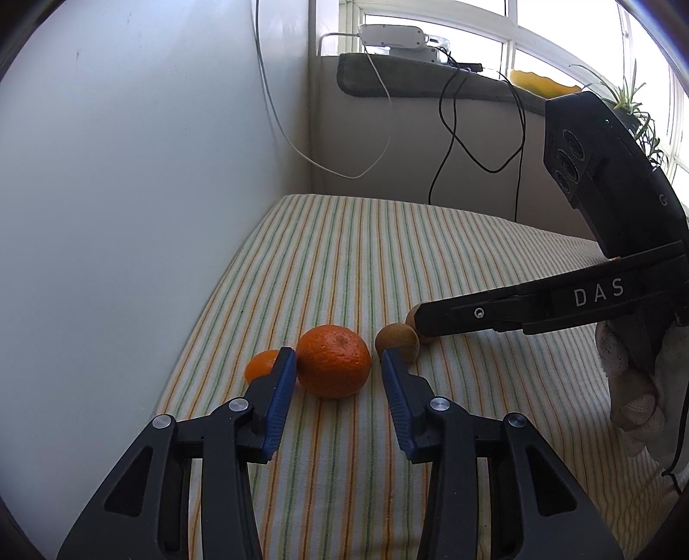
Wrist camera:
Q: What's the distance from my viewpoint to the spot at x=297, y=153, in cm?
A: 35.6cm
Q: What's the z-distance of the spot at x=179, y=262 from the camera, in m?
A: 0.145m
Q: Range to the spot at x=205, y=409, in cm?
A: 12.3cm
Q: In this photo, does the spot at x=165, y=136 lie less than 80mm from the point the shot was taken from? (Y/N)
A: N
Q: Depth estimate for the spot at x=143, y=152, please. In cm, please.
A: 9.4cm
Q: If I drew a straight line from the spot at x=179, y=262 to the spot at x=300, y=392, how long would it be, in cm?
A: 10.8cm
